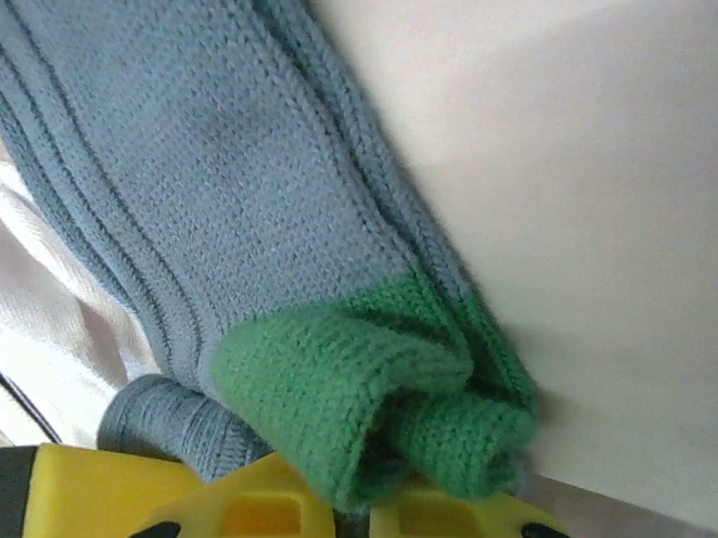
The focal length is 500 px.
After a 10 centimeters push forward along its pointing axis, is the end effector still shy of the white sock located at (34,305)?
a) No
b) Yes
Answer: a
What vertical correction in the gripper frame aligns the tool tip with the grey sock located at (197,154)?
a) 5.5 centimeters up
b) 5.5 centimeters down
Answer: a
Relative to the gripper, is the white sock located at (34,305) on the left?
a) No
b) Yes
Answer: b
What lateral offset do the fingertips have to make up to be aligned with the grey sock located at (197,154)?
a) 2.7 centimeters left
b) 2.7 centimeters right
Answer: a
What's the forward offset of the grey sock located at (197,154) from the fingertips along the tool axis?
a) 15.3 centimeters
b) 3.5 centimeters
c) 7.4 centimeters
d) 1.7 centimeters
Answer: d
